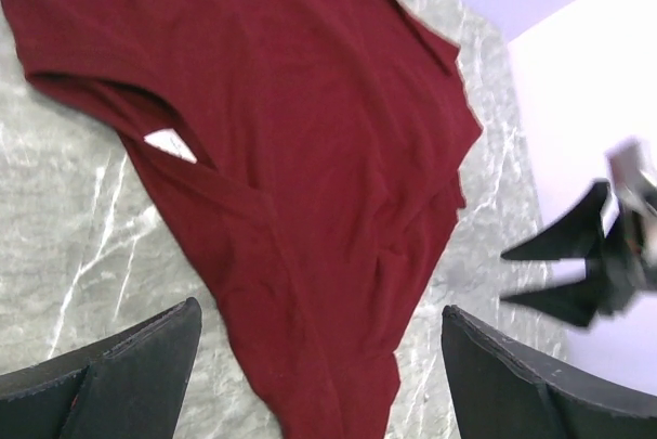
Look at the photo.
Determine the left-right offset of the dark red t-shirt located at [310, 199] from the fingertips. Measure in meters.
My estimate is 0.022m left.
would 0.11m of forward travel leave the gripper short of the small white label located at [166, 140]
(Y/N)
Y
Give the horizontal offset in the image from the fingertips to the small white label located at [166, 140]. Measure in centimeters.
Should be 12.9cm left.
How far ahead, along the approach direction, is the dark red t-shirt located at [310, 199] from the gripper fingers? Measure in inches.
Approx. 8.9in.
